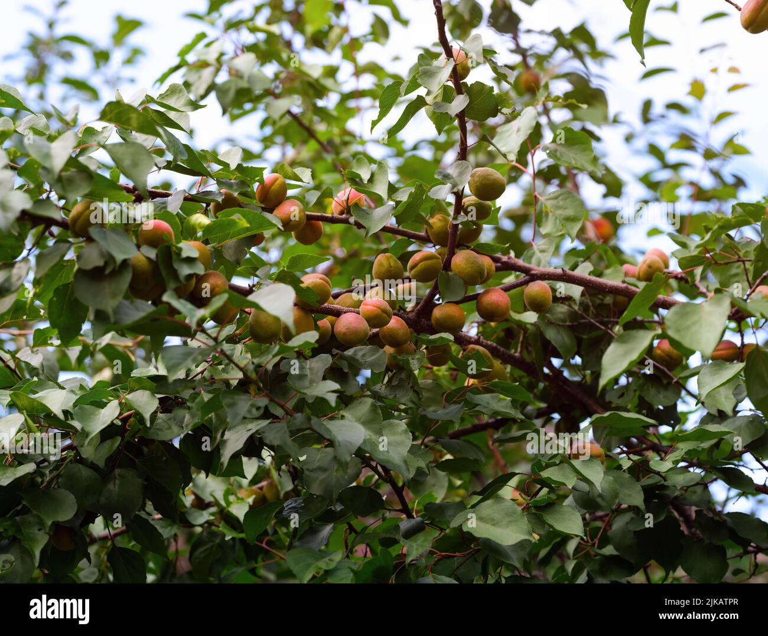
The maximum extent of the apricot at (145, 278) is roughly 0.040 meters.
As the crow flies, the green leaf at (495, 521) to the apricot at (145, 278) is 0.367 meters.
